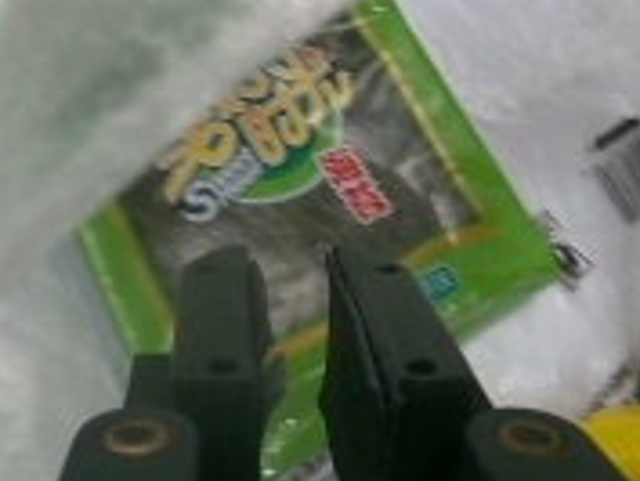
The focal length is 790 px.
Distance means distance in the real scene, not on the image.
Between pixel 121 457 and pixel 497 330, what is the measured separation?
0.528 ft

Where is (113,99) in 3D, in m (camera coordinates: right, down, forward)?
(-0.053, -0.036, 0.196)

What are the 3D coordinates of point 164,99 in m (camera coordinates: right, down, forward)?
(-0.040, -0.036, 0.199)

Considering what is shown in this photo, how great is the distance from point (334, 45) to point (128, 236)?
7.7cm

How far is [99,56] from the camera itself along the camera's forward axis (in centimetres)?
20.0

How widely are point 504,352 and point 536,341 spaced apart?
0.45 inches

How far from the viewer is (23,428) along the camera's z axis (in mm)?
162

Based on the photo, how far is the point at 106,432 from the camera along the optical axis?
0.069 m

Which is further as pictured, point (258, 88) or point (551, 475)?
point (258, 88)

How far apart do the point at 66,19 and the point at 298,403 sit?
0.117 meters

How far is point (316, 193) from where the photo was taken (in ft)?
0.606

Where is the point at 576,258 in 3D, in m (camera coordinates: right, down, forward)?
(0.072, 0.005, 0.235)

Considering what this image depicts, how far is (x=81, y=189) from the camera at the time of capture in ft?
0.604

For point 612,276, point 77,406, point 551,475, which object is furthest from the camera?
point 612,276

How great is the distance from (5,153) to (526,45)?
0.540ft

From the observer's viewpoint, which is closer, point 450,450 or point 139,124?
point 450,450

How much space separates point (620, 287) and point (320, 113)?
0.105m

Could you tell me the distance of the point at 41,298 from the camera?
0.171 m

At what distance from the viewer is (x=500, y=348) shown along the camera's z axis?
0.697 ft

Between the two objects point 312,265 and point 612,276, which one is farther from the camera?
point 612,276

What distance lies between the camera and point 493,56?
25.2 centimetres

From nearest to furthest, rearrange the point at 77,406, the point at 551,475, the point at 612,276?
the point at 551,475 → the point at 77,406 → the point at 612,276

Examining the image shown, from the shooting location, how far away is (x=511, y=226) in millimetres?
200
